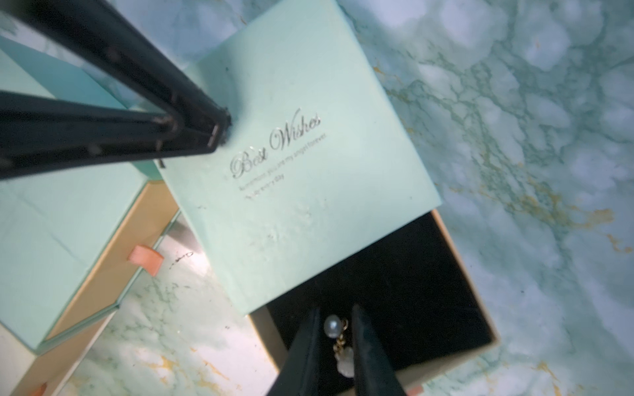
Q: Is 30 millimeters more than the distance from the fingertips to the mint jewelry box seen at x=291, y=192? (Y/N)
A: N
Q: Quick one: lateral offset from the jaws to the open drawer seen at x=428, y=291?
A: right 40 millimeters
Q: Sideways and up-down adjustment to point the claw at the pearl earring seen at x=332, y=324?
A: right 1 millimeter, down 1 millimeter
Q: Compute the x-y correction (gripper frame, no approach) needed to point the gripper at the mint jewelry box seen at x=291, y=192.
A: left 15 millimeters, up 50 millimeters
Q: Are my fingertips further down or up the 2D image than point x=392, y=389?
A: up
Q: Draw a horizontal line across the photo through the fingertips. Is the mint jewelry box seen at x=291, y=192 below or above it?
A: above
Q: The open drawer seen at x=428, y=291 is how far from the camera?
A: 90 millimeters
